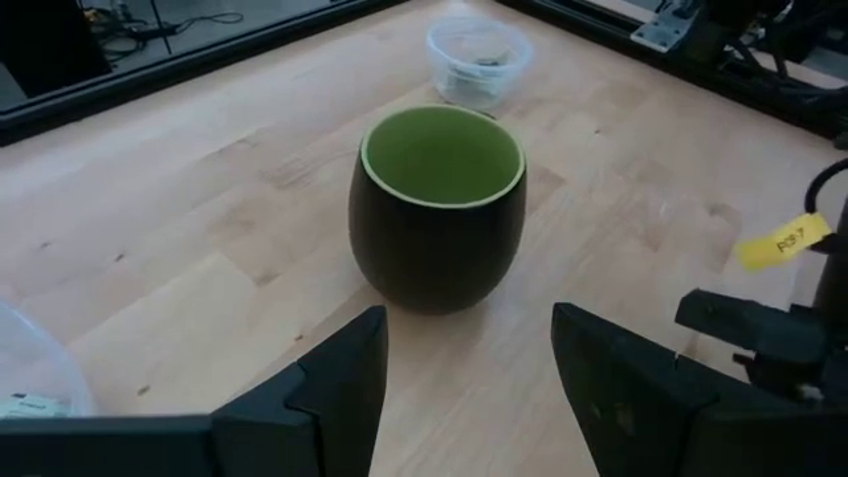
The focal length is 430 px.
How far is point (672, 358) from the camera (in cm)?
7.3
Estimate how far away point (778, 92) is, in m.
0.481
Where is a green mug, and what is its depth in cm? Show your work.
Pixel: (440, 174)
Edge pixels: (416, 311), (456, 108)
Apparent size = √((456 - 416)² + (311 - 108)²) = 207 px
Real size ≈ 12.0 cm
Distance from the camera = focal length × real size / apparent size = 430 × 12.0 / 207 = 24.9 cm
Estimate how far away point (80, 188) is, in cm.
31.9
